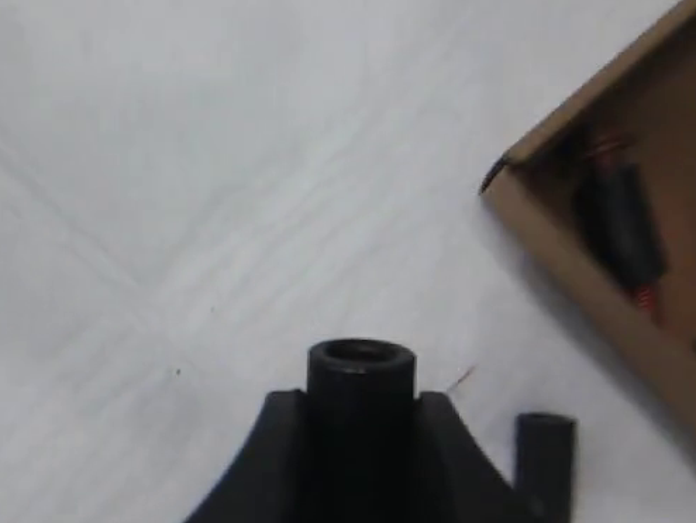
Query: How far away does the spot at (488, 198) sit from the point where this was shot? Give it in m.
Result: That's 0.212 m.
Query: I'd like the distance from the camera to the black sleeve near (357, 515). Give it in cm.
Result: Somewhere near 10.6 cm.
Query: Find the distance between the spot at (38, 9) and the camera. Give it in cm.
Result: Close to 23.8 cm.
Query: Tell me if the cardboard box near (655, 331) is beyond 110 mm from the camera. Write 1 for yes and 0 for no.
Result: 1
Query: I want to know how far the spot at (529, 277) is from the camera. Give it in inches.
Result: Maybe 9.1 in.
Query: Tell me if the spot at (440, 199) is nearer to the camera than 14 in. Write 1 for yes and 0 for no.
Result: 1
